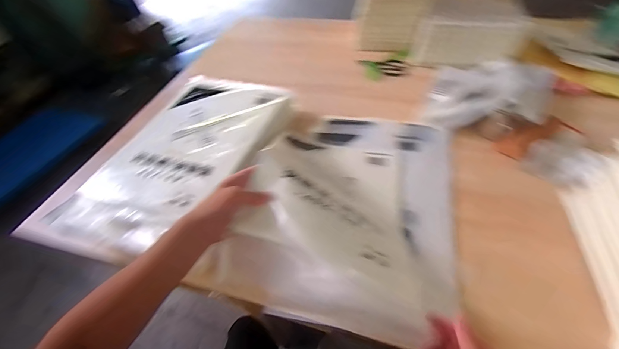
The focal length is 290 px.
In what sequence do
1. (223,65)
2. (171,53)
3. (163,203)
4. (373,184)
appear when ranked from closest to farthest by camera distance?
(163,203)
(373,184)
(223,65)
(171,53)

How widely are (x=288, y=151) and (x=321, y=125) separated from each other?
0.694 feet

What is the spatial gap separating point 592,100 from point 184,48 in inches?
98.73

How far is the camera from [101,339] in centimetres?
36.1

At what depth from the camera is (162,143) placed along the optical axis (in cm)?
66.0

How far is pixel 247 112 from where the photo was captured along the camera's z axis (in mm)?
708

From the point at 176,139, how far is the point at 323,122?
364 mm

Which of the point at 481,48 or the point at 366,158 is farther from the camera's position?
the point at 481,48

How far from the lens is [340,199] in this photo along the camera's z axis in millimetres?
494

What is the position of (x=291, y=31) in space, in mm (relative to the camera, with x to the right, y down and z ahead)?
(-69, -531, 1088)

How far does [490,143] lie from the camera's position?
0.68 m

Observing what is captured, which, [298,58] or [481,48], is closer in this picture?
[481,48]

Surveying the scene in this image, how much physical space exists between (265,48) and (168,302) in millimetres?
1148

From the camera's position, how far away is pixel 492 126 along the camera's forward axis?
2.244 ft

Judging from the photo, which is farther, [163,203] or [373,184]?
[373,184]

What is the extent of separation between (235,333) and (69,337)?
0.50m

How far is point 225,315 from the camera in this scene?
49.13 inches

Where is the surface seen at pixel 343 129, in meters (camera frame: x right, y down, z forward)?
(0.090, -0.118, 0.773)

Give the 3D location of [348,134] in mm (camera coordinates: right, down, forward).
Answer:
(103, -105, 765)

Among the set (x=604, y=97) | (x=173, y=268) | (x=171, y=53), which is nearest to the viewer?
(x=173, y=268)

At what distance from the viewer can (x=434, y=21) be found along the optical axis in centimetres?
93.2

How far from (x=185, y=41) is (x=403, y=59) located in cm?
203.1

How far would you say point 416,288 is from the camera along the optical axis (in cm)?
43.2
